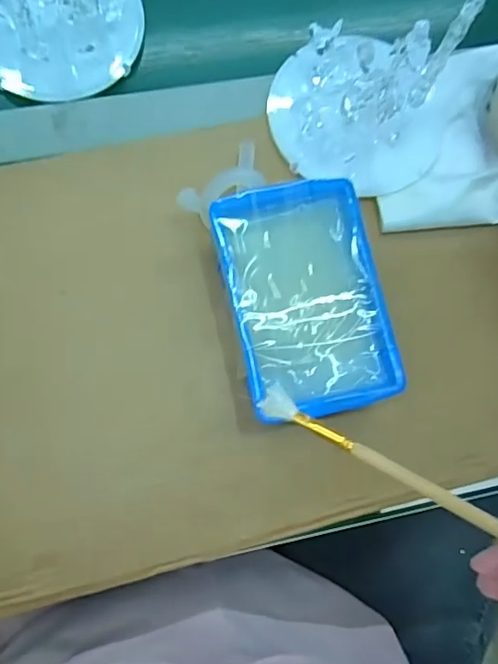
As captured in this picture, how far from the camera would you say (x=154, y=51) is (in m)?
0.44

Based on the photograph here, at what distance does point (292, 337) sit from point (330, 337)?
0.96 inches

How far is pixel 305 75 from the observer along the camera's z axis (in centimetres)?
42.9

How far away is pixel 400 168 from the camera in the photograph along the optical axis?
16.64 inches

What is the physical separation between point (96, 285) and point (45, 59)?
0.575 feet

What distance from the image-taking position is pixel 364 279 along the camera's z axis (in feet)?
1.15

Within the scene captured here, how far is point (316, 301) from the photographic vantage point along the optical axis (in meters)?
0.35

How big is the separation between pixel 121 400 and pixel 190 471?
0.07 meters

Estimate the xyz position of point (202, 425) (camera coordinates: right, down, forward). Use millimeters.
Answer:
(-33, 67, 376)

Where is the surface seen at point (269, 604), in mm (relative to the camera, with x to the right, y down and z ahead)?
(17, 218, 415)

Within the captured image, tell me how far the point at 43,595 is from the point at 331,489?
20.5 centimetres

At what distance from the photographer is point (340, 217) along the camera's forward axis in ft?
1.17

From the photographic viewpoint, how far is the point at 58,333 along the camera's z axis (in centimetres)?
36.8

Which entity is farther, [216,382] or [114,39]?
[114,39]

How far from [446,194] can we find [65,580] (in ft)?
1.25

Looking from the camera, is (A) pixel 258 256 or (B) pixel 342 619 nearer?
(A) pixel 258 256

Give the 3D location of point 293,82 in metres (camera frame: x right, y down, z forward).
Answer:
(0.031, -0.183, 0.428)

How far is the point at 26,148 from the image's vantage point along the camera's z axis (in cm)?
40.1

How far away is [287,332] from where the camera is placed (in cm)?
33.9

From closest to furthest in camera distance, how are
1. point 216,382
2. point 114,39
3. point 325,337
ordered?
point 325,337, point 216,382, point 114,39

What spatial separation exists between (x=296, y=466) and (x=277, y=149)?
0.23 m

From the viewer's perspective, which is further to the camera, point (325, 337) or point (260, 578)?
point (260, 578)

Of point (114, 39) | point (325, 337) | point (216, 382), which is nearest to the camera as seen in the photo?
point (325, 337)
